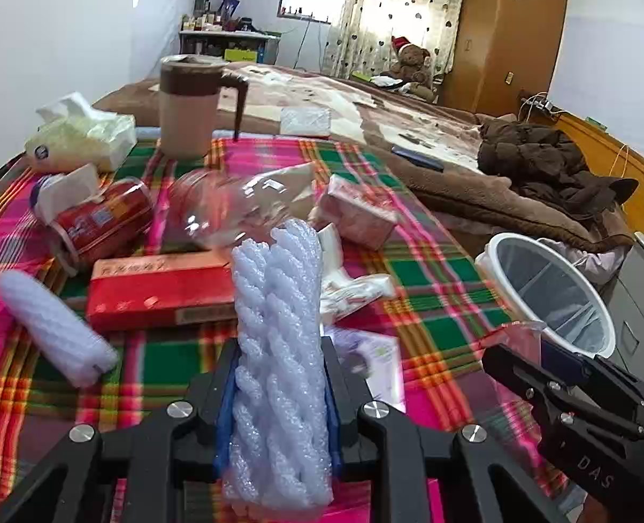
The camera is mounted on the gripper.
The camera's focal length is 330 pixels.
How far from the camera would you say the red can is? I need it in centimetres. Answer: 20.2 cm
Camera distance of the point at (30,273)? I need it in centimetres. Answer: 18.8 cm
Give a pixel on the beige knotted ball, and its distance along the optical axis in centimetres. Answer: I can't find the beige knotted ball in this picture.
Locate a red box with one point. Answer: (157,290)
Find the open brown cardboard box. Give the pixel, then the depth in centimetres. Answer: The camera can't see the open brown cardboard box from here.
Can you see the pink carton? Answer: Yep
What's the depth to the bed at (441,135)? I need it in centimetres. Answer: 124.4 cm
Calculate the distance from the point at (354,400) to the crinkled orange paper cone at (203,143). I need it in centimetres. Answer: This photo doesn't show any crinkled orange paper cone.
